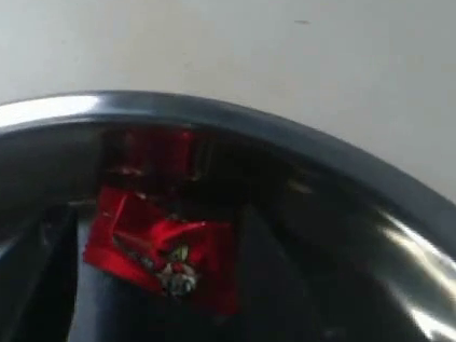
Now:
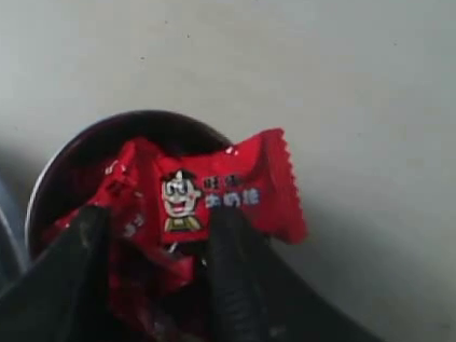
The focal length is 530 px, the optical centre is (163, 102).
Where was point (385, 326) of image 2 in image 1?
out of view
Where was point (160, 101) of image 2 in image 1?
out of view
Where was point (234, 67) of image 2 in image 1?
out of view
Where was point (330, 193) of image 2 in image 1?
out of view
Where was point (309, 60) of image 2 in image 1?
out of view
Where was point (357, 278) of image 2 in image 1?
out of view
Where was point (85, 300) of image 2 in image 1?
on the gripper
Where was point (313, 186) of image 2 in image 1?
out of view
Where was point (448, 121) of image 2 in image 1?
out of view
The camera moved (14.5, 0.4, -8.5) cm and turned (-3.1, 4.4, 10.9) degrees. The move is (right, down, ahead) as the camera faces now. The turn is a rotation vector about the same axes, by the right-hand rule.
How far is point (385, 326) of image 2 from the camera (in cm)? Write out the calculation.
Match in image 1: out of view, so can't triangulate
Depth ≈ 20.2 cm
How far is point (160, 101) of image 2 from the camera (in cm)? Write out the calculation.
Match in image 1: out of view, so can't triangulate
Depth ≈ 23.3 cm
